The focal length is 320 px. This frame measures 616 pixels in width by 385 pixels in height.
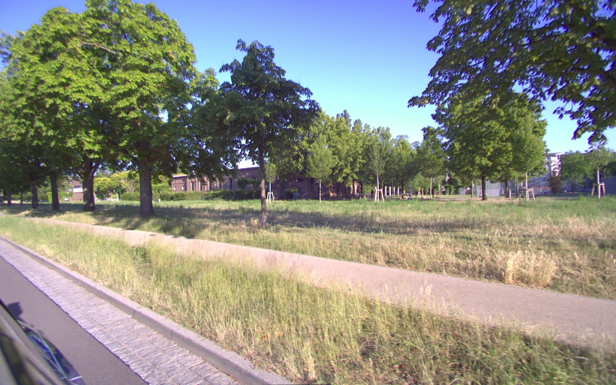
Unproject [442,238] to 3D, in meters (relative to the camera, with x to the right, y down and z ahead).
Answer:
(2.88, 0.95, 6.61)

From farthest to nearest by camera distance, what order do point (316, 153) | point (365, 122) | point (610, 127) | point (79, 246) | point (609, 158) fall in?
point (365, 122), point (316, 153), point (609, 158), point (79, 246), point (610, 127)

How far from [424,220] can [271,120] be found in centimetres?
595

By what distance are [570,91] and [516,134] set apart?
21509 mm

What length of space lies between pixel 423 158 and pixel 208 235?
115ft

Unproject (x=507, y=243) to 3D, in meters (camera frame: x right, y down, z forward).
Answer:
(3.29, 0.81, 5.15)

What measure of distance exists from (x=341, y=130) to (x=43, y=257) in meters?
33.2

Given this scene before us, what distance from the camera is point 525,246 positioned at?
5.32m

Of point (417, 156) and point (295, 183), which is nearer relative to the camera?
point (417, 156)

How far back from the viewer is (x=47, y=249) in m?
8.08

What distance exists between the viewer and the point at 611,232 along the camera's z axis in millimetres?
6709

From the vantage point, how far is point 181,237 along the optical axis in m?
9.35

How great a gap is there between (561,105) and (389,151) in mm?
34205

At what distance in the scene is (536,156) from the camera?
21.4m

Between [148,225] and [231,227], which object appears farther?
[148,225]

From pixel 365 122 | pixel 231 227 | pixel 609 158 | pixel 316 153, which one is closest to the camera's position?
pixel 231 227

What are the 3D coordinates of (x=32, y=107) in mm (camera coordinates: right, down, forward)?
(-12086, -3636, 14313)

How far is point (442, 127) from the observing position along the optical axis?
29085mm

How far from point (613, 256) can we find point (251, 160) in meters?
10.3

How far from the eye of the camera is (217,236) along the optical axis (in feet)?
30.7

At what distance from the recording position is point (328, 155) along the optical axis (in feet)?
110

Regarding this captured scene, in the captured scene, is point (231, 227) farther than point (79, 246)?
Yes

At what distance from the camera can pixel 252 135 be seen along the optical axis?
11.4 meters
